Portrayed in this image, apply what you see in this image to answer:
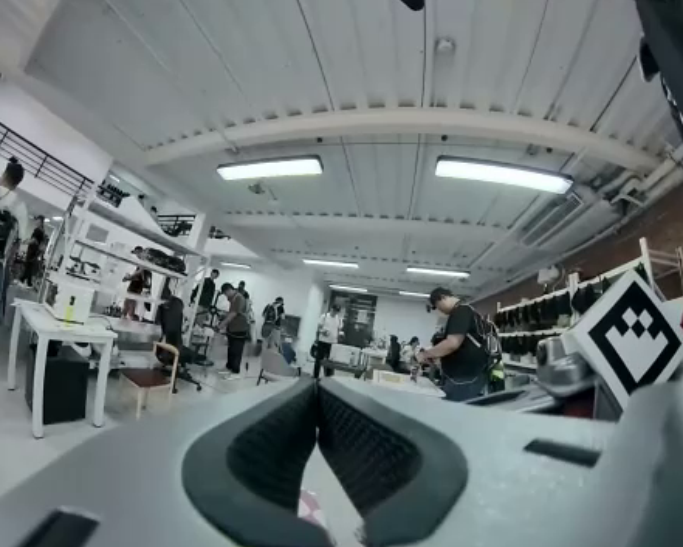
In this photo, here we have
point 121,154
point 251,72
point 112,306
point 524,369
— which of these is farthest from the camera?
point 112,306

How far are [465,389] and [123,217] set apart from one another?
3845mm

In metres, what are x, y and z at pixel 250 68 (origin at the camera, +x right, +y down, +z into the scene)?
(-0.672, -1.597, 1.363)

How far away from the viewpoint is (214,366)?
3792 millimetres

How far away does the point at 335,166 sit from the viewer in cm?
254.1

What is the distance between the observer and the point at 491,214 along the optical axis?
9.793 feet

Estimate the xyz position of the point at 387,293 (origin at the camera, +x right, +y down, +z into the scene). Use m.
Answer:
(1.059, 0.459, 5.296)

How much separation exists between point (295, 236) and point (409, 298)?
2908mm

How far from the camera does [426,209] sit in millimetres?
3184

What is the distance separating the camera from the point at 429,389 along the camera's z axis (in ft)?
6.151

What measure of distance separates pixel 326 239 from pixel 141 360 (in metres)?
3.720

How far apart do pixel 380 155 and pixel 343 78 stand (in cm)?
94.1

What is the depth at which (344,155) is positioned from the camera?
2.343m

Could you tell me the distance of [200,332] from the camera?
3.267 m

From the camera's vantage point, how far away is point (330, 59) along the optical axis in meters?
1.297

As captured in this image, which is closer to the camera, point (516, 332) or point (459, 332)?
point (459, 332)

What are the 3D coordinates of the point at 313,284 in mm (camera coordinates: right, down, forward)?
(-597, 236, 4984)

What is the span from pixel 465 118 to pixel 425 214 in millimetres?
1850

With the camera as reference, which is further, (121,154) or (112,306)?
(112,306)

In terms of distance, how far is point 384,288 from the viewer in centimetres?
513.7

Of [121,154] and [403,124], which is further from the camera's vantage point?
[121,154]

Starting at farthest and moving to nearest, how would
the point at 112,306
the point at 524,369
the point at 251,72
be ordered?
the point at 112,306
the point at 524,369
the point at 251,72

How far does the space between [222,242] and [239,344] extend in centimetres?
267.8
